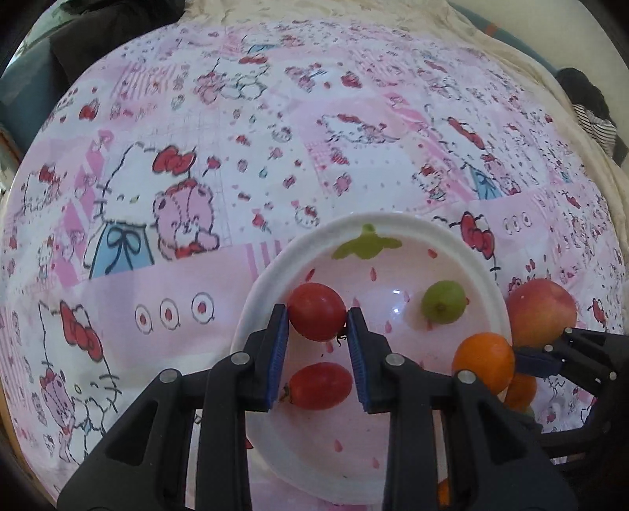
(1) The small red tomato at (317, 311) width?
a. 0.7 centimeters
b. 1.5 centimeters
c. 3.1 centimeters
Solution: c. 3.1 centimeters
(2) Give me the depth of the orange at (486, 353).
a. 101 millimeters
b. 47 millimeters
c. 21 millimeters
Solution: a. 101 millimeters
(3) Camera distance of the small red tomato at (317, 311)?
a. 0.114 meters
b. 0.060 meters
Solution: a. 0.114 meters
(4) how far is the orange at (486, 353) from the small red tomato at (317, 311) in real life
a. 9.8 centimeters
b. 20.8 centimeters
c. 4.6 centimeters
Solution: a. 9.8 centimeters
